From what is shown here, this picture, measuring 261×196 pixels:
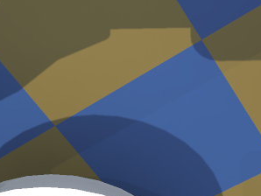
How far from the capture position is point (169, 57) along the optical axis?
12.3 cm

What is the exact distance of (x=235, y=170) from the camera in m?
0.146

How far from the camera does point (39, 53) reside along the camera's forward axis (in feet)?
0.397

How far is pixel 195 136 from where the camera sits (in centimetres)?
13.8

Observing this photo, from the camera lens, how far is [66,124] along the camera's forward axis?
0.440 feet

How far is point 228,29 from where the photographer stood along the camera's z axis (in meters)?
0.120
